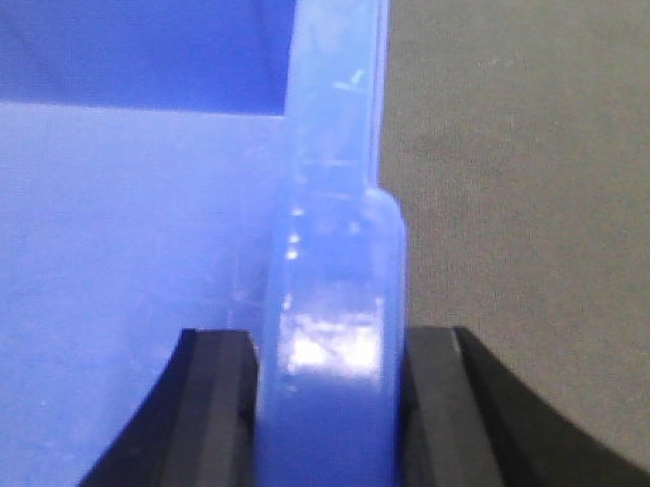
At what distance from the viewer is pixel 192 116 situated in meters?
0.31

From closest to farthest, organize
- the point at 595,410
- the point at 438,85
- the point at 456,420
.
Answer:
the point at 456,420, the point at 595,410, the point at 438,85

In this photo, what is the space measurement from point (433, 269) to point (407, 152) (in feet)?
0.39

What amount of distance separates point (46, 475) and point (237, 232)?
0.13 meters

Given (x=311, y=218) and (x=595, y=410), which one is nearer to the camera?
(x=311, y=218)

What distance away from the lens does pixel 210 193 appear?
0.30 m

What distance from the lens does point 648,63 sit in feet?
1.93

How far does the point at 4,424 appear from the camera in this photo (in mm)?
269

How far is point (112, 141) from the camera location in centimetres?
30.8

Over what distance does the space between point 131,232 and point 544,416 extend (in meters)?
0.24

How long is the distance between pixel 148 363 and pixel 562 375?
0.33 meters

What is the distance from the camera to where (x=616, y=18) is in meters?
0.62

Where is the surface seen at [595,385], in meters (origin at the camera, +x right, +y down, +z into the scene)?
(0.200, 0.105, 0.479)

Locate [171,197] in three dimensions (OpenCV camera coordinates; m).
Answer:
(-0.074, -0.022, 0.299)

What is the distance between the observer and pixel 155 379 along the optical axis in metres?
0.27

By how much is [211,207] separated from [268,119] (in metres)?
0.05

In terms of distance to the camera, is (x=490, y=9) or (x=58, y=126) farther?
(x=490, y=9)

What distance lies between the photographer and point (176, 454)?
8.3 centimetres

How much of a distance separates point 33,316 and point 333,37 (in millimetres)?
226

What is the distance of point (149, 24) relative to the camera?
0.25 m

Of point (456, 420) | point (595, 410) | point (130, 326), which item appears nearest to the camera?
point (456, 420)

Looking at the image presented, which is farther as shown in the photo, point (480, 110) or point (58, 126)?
point (480, 110)

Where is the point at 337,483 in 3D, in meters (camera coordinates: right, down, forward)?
(0.002, 0.037, 0.100)
